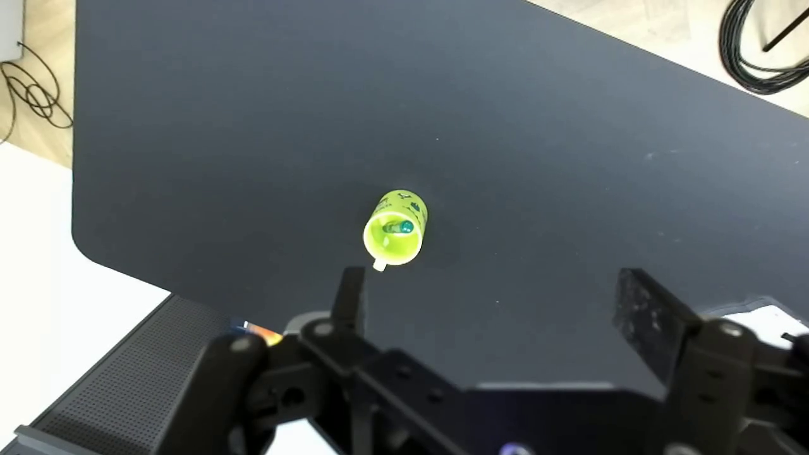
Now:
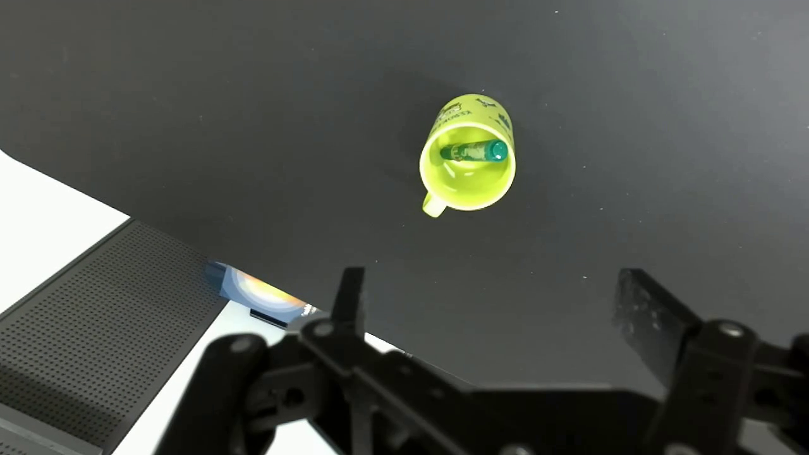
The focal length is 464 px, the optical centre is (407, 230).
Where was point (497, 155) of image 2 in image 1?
[407, 229]
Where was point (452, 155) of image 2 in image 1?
[387, 230]
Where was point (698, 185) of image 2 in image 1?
[552, 231]
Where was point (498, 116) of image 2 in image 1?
[410, 204]
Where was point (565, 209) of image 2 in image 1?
[473, 256]
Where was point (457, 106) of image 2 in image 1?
[385, 200]
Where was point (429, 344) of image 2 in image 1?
hidden
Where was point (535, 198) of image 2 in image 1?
[451, 251]
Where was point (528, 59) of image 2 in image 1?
[426, 166]
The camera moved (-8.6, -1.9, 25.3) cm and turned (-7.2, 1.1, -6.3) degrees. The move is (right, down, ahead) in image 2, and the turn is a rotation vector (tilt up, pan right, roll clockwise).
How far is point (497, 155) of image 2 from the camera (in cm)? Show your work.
Same point in image 1: (407, 229)
Lens distortion: small
With the camera's turn undone = (407, 229) rotated by (7.2, -1.1, 6.3) degrees = (401, 170)
Disparity in x = 401 − 497 = -96 px
Pixels from centre = 401 − 407 = -6 px
Depth = (focal length × move right − pixels from centre × move ahead) ÷ disparity = (464 × (-8.6) − (-6) × 25.3) ÷ (-96) = (-3990.4 − (-151.8)) ÷ (-96) = -3838.6 ÷ (-96) = 40.0 cm
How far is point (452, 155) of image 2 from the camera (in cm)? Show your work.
Same point in image 1: (387, 230)
Lens distortion: small
With the camera's turn undone = (387, 230) rotated by (7.2, -1.1, 6.3) degrees = (381, 169)
Disparity in x = 381 − 452 = -71 px
Pixels from centre = 381 − 407 = -26 px
Depth = (focal length × move right − pixels from centre × move ahead) ÷ disparity = (464 × (-8.6) − (-26) × 25.3) ÷ (-71) = (-3990.4 − (-657.8)) ÷ (-71) = -3332.6 ÷ (-71) = 46.9 cm
